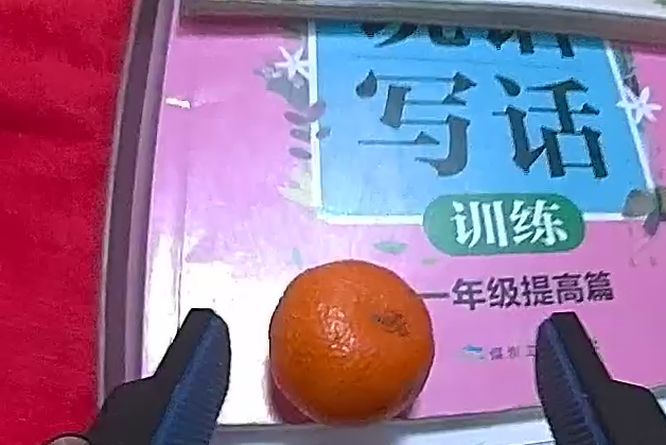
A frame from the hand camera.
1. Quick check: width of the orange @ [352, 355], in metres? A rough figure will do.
0.04 metres wide.
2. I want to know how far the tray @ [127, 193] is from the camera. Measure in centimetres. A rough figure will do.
Maybe 16 centimetres.
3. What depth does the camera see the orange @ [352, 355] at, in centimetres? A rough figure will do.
Around 14 centimetres.
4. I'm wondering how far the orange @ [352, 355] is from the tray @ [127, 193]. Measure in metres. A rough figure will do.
About 0.07 metres.
